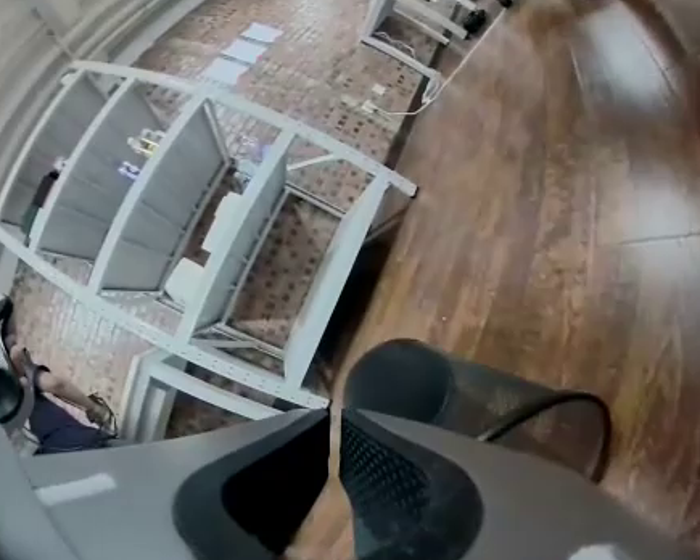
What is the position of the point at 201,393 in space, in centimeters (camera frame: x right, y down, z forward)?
(-55.3, 42.3, 76.0)

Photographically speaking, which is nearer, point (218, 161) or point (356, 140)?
point (218, 161)

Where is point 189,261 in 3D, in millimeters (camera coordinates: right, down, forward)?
(-623, -77, 830)

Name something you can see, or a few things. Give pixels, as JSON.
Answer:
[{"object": "seemingly tipped wastebasket", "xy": [469, 391]}]

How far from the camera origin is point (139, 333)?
661 millimetres

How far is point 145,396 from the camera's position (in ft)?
2.335

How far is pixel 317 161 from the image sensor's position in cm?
106.5

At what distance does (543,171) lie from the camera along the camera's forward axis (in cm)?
38.2

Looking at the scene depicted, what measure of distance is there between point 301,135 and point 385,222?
59.8 cm

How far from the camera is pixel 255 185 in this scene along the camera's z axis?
2.653 feet

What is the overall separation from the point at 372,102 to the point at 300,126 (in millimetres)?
1141

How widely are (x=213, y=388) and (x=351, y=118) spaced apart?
1.862 m

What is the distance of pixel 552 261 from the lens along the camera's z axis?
0.306 meters

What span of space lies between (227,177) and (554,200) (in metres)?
1.582

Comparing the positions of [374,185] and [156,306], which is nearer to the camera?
[374,185]

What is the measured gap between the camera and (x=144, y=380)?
694mm

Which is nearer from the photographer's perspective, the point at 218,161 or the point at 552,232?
the point at 552,232

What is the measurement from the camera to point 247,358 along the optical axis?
1.321 metres
